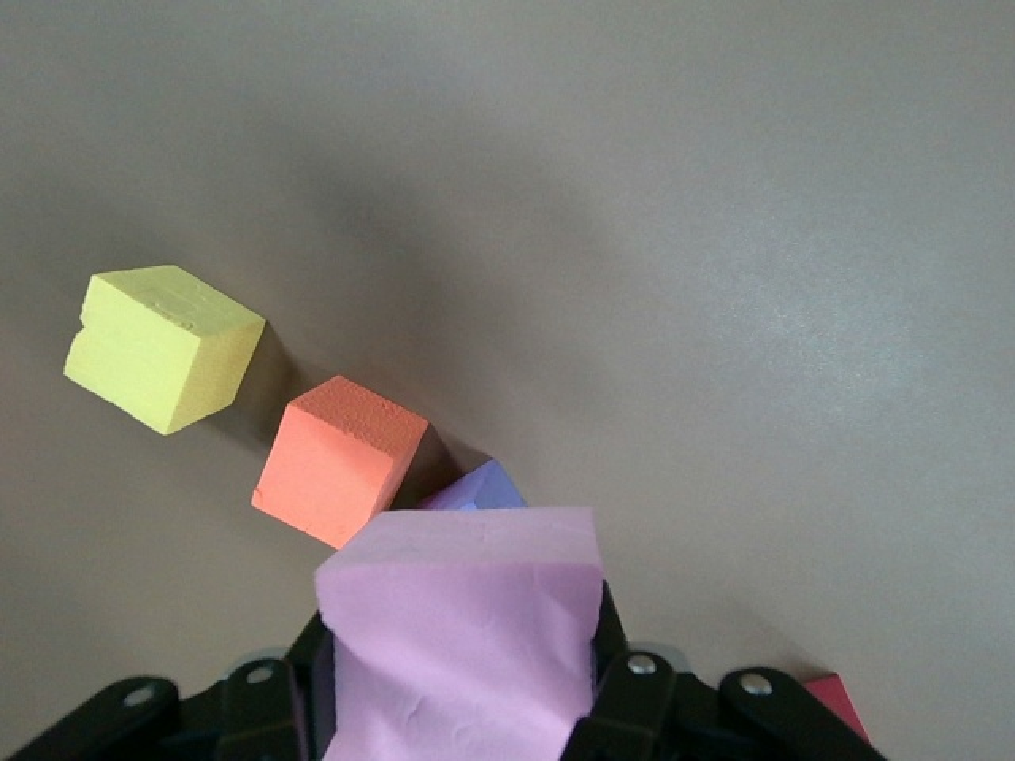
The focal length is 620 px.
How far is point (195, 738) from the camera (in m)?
0.102
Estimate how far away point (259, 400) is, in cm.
36.2
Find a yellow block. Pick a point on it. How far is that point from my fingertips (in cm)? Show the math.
Where the fingertips would meet: pixel (470, 606), depth ≈ 16.4 cm
Yellow block: pixel (164, 344), depth ≈ 29.6 cm
Forward = object depth - fingertip depth = 29.6 - 16.4 = 13.2 cm
Right of the fingertips ≈ -15.7 cm
Down from the fingertips ≈ -7.8 cm
Distance = sqrt(forward^2 + right^2 + down^2) = sqrt(13.2^2 + (-15.7)^2 + (-7.8)^2) = 21.9 cm
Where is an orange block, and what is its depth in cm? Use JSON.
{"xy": [346, 443], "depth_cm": 29.4}
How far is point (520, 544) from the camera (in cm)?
13.7
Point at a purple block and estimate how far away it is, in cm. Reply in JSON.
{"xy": [484, 490], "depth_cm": 31.3}
